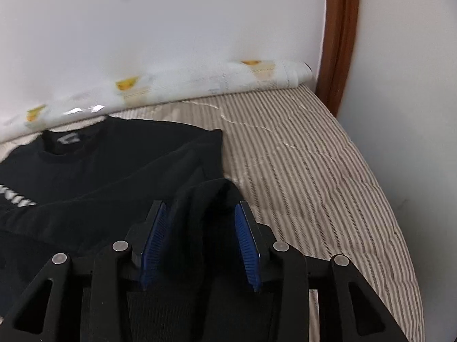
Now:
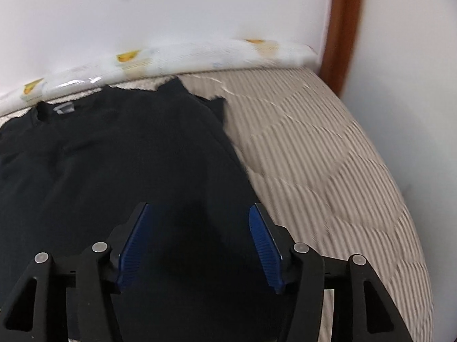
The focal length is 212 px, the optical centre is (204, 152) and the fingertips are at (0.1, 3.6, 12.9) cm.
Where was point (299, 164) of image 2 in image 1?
[293, 194]
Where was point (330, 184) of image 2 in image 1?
[323, 212]
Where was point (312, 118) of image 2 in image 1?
[307, 143]
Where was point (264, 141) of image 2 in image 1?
[260, 172]
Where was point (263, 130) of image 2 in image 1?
[259, 160]
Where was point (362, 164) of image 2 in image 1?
[356, 188]
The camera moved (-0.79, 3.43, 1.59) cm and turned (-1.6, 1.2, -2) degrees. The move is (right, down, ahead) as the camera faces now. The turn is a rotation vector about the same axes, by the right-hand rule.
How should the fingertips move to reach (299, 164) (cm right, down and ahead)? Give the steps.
Same point in image 1: (293, 194)
Lens distortion: too large to triangulate
Depth ≈ 22.7 cm
Right of the camera ≈ 11.0 cm
Down from the camera ≈ 1.3 cm
From the fingertips = (right, down, depth) - fingertips = (11.0, 1.3, 22.7) - (0.1, 3.6, 12.9) = (10.9, -2.3, 9.8) cm
Would closing now pinch that exact spot? no
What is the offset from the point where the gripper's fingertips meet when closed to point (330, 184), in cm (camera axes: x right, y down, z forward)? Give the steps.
Same point in image 1: (323, 212)
Lens distortion: too large to triangulate
Depth ≈ 20.7 cm
Right of the camera ≈ 14.3 cm
Down from the camera ≈ 3.6 cm
From the fingertips = (right, down, depth) - fingertips = (14.3, 3.6, 20.7) - (0.1, 3.6, 12.9) = (14.2, 0.0, 7.8) cm
Would closing now pinch that exact spot? no
